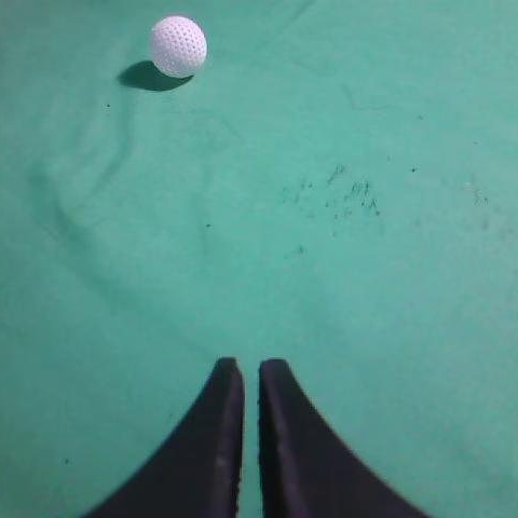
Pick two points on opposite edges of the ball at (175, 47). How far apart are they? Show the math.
Physical size ~ 3.8 cm
Edges: (151, 47), (206, 47)
Size in pixels = 206 - 151 = 55 px
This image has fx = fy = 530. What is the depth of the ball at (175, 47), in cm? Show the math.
Distance = focal length * physical size / size in pixels = 530 * 3.8 / 55 = 36.6 cm
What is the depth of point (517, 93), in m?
0.37
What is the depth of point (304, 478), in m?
0.07
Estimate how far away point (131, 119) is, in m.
0.36
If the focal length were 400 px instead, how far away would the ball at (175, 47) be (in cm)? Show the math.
Distance = focal length * physical size / size in pixels = 400 * 3.8 / 55 = 27.6 cm
